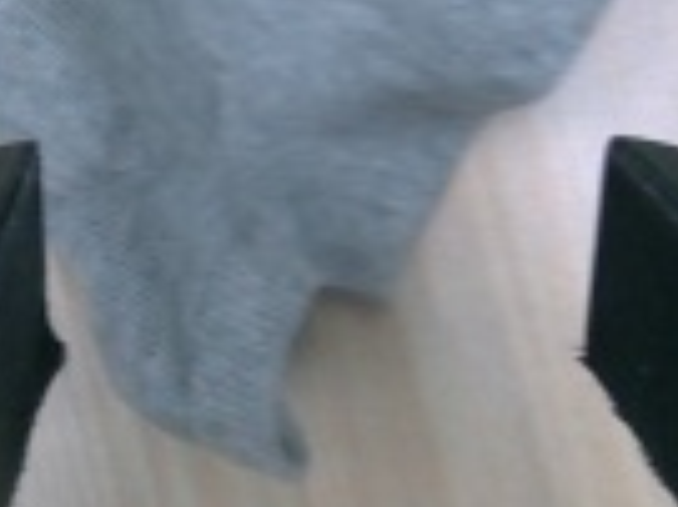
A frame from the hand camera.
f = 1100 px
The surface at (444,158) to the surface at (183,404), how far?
roughly 5.6 cm

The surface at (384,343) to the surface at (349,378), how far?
roughly 0.8 cm

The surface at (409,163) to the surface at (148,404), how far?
roughly 5.4 cm

